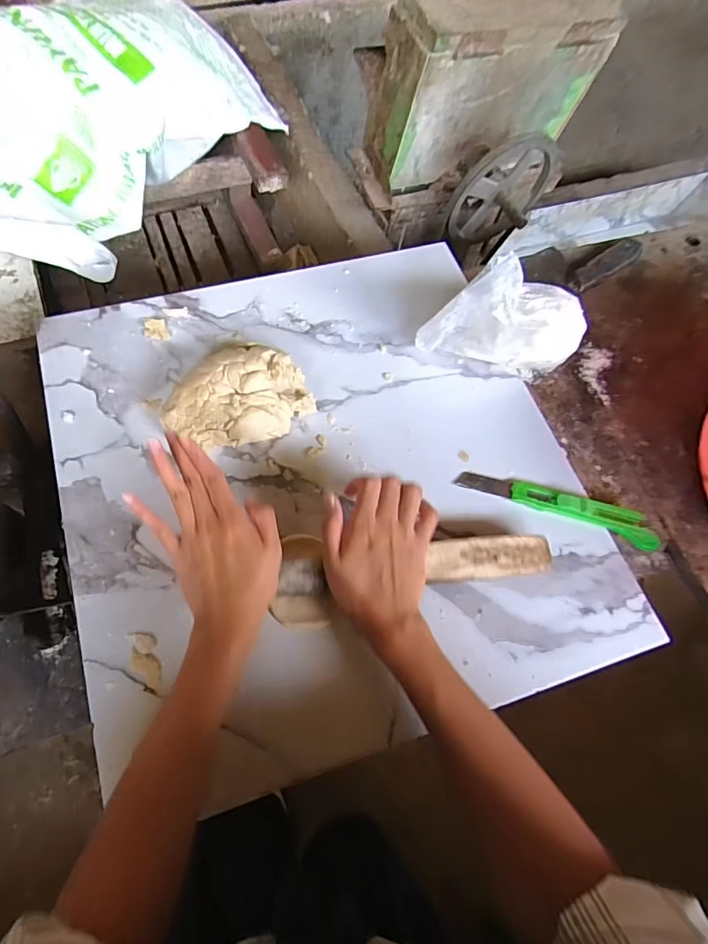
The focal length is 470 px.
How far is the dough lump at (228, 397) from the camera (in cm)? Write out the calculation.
Edges: (162, 406), (316, 406)
Real span parallel to the image plane ≈ 15.0 cm
Span in the image = 316 − 162 = 154 px
Distance = focal length × real span / span in the image = 470 × 15.0 / 154 = 45.8 cm
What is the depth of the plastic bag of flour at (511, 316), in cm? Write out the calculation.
Edges: (458, 293), (563, 363)
Real span parallel to the image plane ≈ 12.7 cm
Span in the image = √((563 − 458)² + (363 − 293)²) = 126 px
Distance = focal length × real span / span in the image = 470 × 12.7 / 126 = 47.4 cm
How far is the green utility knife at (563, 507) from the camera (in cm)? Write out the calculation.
Edges: (461, 473), (662, 545)
Real span parallel to the image plane ≈ 21.0 cm
Span in the image = √((662 − 461)² + (545 − 473)²) = 214 px
Distance = focal length × real span / span in the image = 470 × 21.0 / 214 = 46.1 cm
